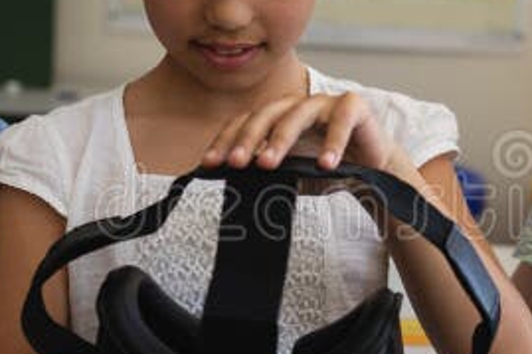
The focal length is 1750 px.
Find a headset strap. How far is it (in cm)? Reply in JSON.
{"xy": [297, 171], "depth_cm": 89.4}
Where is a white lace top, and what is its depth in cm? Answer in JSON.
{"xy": [311, 297], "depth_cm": 108.1}
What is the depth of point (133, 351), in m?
0.878
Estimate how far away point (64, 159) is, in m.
1.081
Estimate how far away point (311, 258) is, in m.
1.084
